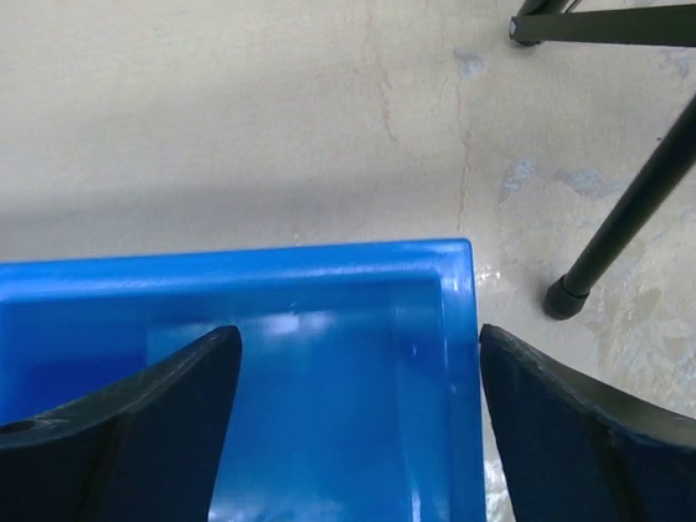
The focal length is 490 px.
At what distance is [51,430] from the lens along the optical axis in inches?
2.76

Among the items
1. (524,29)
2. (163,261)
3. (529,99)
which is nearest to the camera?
(163,261)

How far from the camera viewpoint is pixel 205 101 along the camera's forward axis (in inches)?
10.56

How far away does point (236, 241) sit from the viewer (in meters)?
0.258

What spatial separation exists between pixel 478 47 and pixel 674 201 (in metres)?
0.139

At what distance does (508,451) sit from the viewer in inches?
4.71

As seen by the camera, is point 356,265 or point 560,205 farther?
point 560,205

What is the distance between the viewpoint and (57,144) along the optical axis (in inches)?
10.37

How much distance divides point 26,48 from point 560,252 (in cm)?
30.9

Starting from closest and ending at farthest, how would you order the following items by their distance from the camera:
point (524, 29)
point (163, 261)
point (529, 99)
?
point (163, 261)
point (524, 29)
point (529, 99)

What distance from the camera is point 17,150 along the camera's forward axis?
10.33 inches

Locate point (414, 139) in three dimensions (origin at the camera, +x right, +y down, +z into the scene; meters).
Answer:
(0.037, -0.066, 0.267)

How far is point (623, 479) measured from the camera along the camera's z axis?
6.6 centimetres

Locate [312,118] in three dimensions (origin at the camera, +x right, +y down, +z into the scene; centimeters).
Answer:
(-1.9, -7.7, 26.8)

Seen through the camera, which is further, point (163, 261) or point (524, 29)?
point (524, 29)

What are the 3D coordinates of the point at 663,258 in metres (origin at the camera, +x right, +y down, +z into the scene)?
(0.173, -0.001, 0.261)

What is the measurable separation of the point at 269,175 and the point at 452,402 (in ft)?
0.543

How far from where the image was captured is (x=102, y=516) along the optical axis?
0.072 m

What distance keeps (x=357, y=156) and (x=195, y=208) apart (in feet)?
0.297

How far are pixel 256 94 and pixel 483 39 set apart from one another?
13.1 cm

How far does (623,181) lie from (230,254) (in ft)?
0.746

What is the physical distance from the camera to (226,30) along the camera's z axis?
10.80 inches

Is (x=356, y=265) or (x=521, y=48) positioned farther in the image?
(x=521, y=48)
